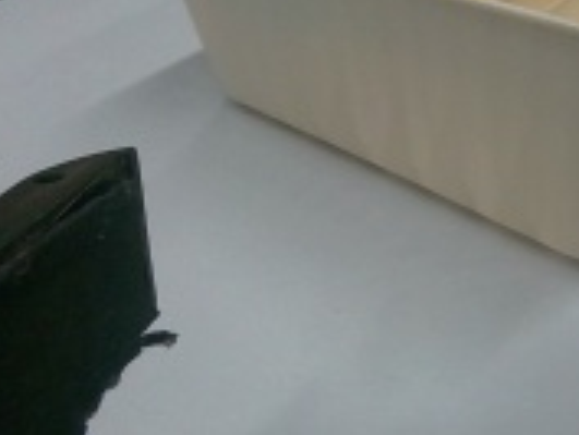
So how far away from us is the spot at (361, 390) in this picture? Say it as you would aloud. eight inches
depth from camera for the spot at (171, 348)
Say it as you would aloud. nine inches
Estimate the real-world distance between the spot at (76, 67) and the spot at (525, 341). Say it as you would aloud. twelve inches
By how much does the camera's distance to the spot at (60, 53) exceed its distance to the spot at (525, 341)? Say it as you would aloud. nine inches
which one closer to camera, the spot at (96, 103) or the spot at (318, 250)? the spot at (318, 250)
